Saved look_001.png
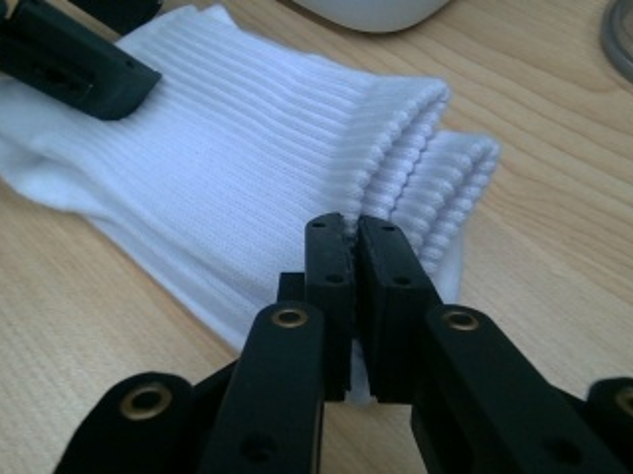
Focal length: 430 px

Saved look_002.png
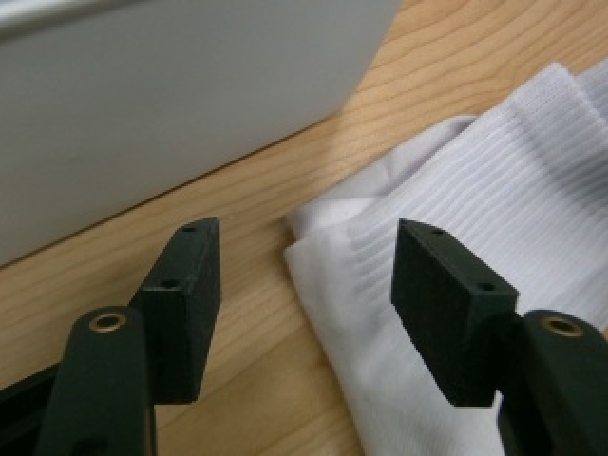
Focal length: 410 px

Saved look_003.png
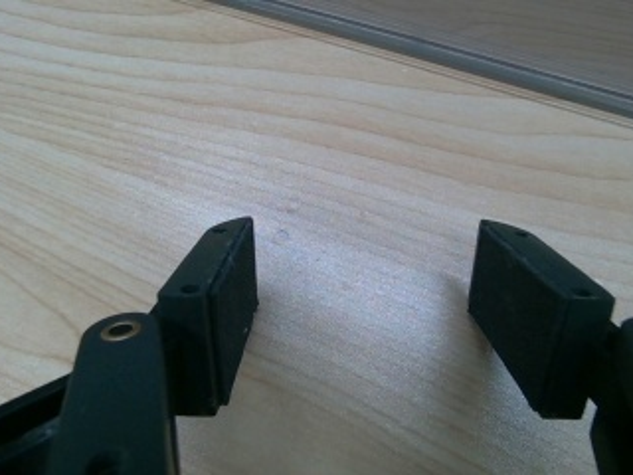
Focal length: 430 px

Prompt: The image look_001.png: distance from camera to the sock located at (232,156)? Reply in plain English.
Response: From the lens, the sock located at (232,156) is about 4.9in away.

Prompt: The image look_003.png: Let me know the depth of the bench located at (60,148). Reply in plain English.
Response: From the lens, the bench located at (60,148) is about 5.4in away.

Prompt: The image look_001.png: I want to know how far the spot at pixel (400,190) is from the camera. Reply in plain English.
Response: The depth at the spot at pixel (400,190) is 4.2in.

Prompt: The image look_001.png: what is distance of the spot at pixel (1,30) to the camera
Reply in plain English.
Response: The estimated depth of the spot at pixel (1,30) from the camera is 4.4in.

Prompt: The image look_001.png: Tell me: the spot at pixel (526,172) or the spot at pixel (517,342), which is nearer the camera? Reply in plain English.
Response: Between the spot at pixel (526,172) and the spot at pixel (517,342), the one that comes first in depth is the spot at pixel (517,342).

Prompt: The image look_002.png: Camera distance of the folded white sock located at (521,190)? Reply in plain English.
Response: From where the picture was taken, the folded white sock located at (521,190) is about 9.4in away.

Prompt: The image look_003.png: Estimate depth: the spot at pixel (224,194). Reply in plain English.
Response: The range from the camera to the spot at pixel (224,194) is 5.0in.

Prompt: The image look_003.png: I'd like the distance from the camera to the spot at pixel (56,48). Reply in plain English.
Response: The z-distance from the camera to the spot at pixel (56,48) is 6.3in.

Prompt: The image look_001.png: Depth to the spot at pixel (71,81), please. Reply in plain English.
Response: The spot at pixel (71,81) has a depth from the camera of 5.0in.

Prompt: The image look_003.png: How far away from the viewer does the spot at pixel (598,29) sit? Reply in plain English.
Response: Relative to the camera, the spot at pixel (598,29) sits at a depth of 6.3in.

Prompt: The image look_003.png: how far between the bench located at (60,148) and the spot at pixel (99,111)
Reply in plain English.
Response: The distance of the bench located at (60,148) from the spot at pixel (99,111) is about 0.7in.

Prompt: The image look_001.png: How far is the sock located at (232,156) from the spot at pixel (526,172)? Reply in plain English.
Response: As the crow flies, the sock located at (232,156) to the spot at pixel (526,172) is 3.8in.

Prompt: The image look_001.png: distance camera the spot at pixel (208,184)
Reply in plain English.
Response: The distance from the camera to the spot at pixel (208,184) is 4.6in.

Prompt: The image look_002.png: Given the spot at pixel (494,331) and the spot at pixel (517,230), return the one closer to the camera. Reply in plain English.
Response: Looking at the spot at pixel (494,331) and the spot at pixel (517,230), the camera sits closer to the spot at pixel (494,331).

